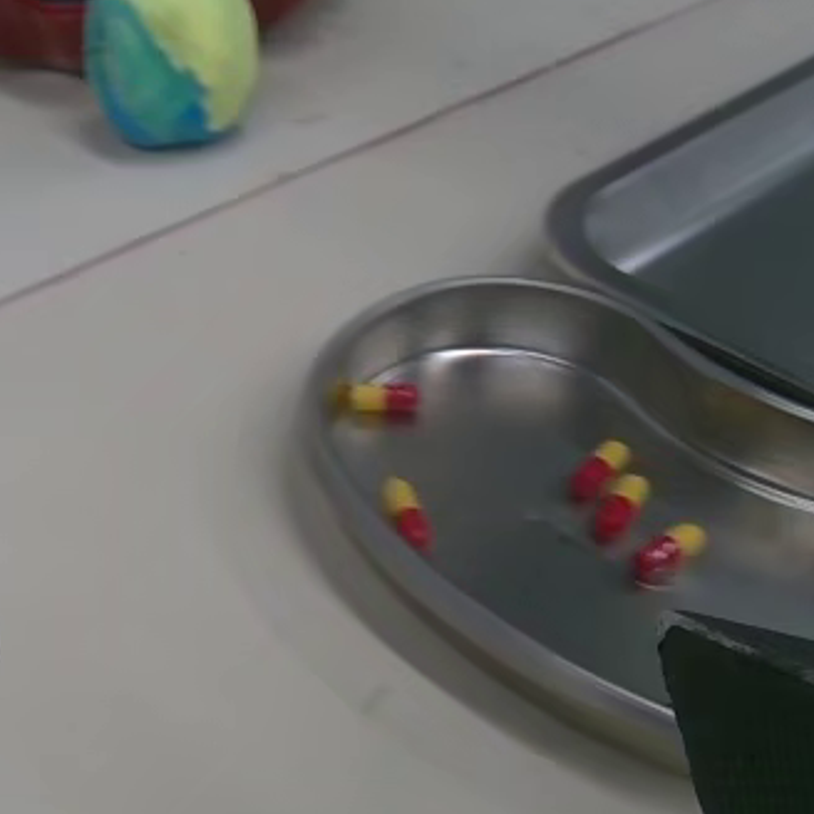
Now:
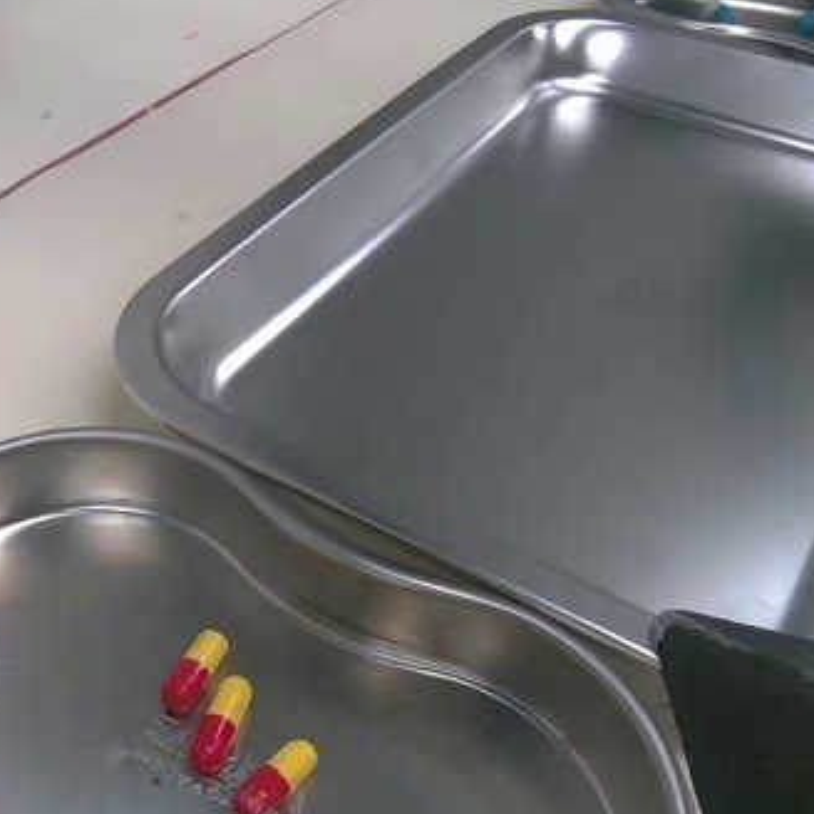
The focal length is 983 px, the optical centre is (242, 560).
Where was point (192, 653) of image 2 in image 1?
[599, 453]
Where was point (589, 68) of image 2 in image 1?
out of view
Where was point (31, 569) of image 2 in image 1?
[458, 385]
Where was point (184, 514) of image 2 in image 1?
[593, 364]
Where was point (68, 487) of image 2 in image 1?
[495, 330]
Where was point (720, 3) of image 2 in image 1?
out of view
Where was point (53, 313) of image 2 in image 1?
[473, 210]
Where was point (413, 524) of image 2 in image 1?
[808, 378]
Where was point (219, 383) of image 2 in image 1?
[619, 275]
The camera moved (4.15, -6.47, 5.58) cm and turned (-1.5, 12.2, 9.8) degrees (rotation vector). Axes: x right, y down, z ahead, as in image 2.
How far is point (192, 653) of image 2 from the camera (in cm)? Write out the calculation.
Match in image 1: (599, 453)
Lens distortion: small
Corrected for the turn = (599, 453) rotated by (1.5, -12.2, -9.8) degrees = (354, 394)
Disparity in y = 394 − 653 = -259 px
Pixels from centre = 394 − 560 = -166 px
Depth = (focal length × move down − pixels from centre × move ahead) ÷ disparity = (983 × (-6.47) − (-166) × 5.58) ÷ (-259) = (-6360.01 − (-926.28)) ÷ (-259) = -5433.73 ÷ (-259) = 21.0 cm
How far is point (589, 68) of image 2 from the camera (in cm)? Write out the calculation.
Match in image 1: out of view, so can't triangulate
Estimated depth ≈ 40.0 cm
